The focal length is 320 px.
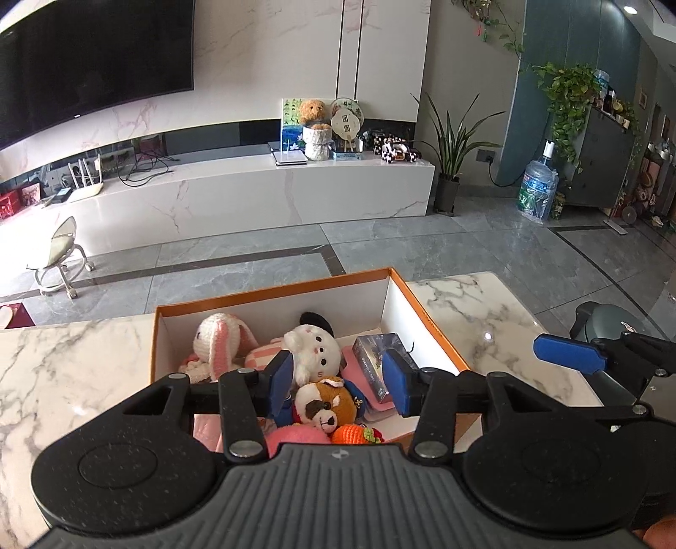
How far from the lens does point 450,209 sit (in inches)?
68.28

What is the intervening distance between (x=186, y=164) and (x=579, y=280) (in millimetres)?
2126

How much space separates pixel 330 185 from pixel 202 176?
23.05 inches

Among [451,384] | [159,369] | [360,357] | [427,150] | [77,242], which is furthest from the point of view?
[427,150]

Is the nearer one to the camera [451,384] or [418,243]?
[451,384]

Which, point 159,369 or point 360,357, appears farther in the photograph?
point 360,357

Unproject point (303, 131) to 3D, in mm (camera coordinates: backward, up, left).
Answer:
(-1378, 718, 173)

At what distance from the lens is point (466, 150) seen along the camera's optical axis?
5.005 ft

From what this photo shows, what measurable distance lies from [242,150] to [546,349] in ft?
5.179

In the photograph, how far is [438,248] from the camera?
1.444 metres

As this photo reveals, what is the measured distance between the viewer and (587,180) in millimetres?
1857

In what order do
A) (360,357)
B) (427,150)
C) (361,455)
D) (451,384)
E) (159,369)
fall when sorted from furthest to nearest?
(427,150), (360,357), (159,369), (451,384), (361,455)

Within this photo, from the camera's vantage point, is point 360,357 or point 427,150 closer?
point 360,357

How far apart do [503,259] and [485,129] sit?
965 mm

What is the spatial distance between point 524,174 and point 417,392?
2.555 m

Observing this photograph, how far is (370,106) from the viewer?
4.825 ft

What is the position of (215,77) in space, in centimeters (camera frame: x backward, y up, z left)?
(-115.4, 94.9, 57.4)

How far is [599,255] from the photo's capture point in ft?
5.296

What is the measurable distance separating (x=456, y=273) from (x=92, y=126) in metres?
1.879

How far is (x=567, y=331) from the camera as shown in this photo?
1.037 metres

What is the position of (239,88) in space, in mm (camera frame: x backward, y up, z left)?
(-1226, 911, 470)

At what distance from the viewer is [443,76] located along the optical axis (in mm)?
1464

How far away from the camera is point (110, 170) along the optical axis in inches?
46.72
